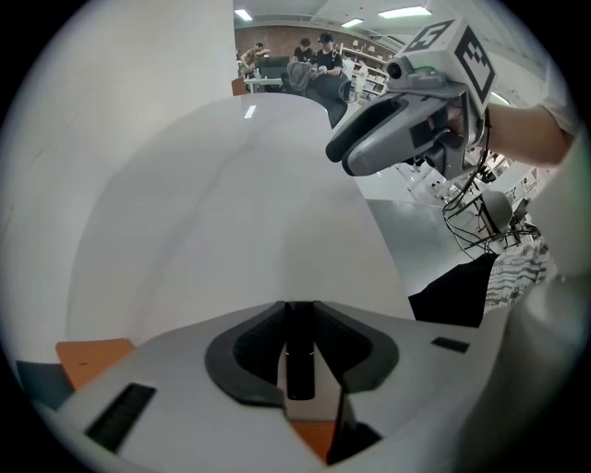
Hey, which is nearer the camera, the point at (307, 273) or the point at (187, 168)?
the point at (307, 273)
depth of the point at (377, 145)
Use centimeters.
approximately 8.3 cm
For this image, determine the depth of the point at (259, 225). Use centimeters.
approximately 13.9 cm
At what distance from the camera does the point at (371, 182) appear? Use centimeters.
approximately 138.9 cm
What's the length of the vector from the point at (259, 225) to the point at (307, 273)? Use centimeters.
approximately 6.8 cm
